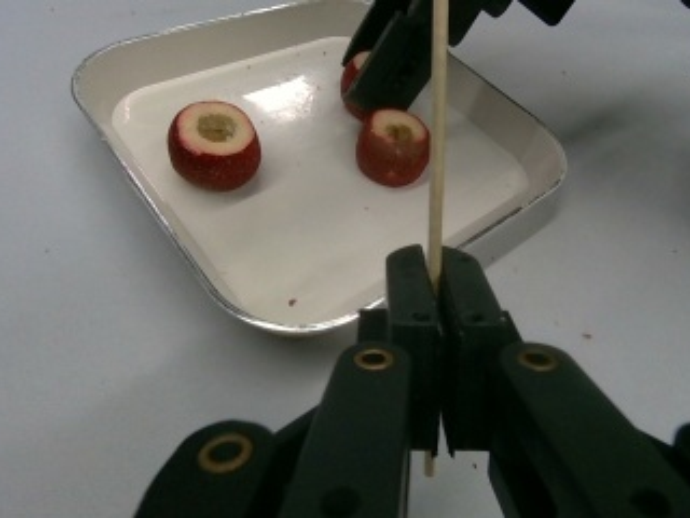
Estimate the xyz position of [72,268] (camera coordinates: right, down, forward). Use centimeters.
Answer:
(-8.4, 0.3, 15.1)

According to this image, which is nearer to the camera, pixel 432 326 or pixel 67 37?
pixel 432 326

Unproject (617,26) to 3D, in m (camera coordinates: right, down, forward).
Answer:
(0.184, -0.157, 0.301)

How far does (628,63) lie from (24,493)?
1.124ft

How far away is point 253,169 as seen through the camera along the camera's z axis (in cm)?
16.7

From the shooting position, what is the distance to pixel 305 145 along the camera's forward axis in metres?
0.191

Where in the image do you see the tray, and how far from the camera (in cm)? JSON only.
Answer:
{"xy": [259, 257], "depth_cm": 15.7}

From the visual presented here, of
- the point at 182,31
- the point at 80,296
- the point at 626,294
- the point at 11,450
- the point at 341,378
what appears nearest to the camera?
the point at 341,378

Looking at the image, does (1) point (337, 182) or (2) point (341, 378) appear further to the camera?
(1) point (337, 182)

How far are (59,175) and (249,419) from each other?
0.113 meters

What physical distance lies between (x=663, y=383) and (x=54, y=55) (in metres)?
0.273

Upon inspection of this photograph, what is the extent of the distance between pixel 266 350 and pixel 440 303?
0.071 meters

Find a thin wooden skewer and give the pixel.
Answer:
[436,130]

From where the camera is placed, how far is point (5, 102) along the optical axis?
191 millimetres

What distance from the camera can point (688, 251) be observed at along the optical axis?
0.184 metres

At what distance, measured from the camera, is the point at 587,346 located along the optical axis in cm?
15.2

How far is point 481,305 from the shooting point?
7.7 centimetres

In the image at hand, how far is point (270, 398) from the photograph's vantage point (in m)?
0.133

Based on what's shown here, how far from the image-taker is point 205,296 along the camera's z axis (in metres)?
0.150
